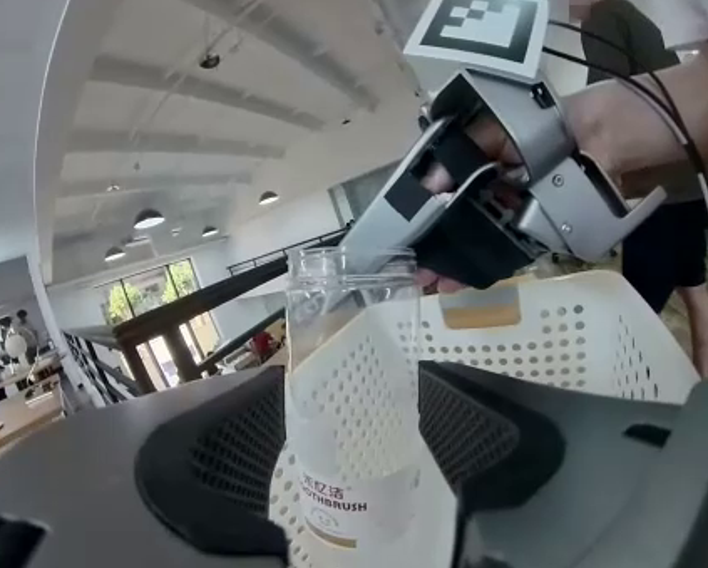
| farther from camera (the spot at [268, 250] vs the spot at [282, 131]) | the spot at [268, 250] |
| the spot at [481, 237] z distance from camera | 0.15 metres |
| camera-to-spot at [337, 71] distance | 3.28 metres |
| the spot at [479, 111] camera distance | 0.10 metres |
| which nearer the spot at [287, 41] vs the spot at [492, 98] | the spot at [492, 98] |
| est. distance the spot at [268, 250] to the spot at [492, 98] | 7.40 metres |
| dist the spot at [481, 237] to the spot at [282, 131] | 6.02 metres |
